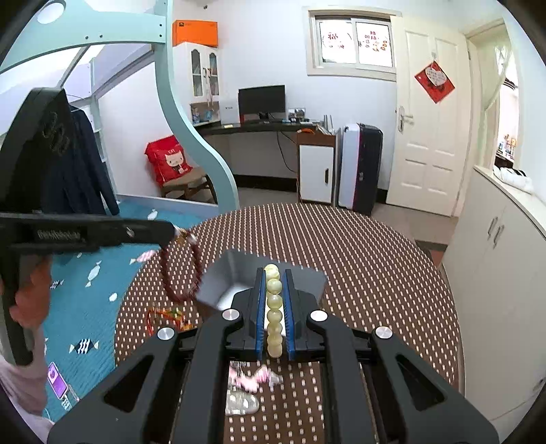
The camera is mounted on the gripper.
**Question:** Find the distance between pixel (438,162) and the camera. Measure in metres.
**Answer:** Estimated at 1.5 m.

**Question:** how far apart pixel (438,162) and pixel (277,53)
Measure in metres.
**Answer:** I get 1.9 m.

**Question:** Work out how far pixel (215,106) is from the camera's viewpoint. Measure in metres.
**Answer:** 2.0 m.

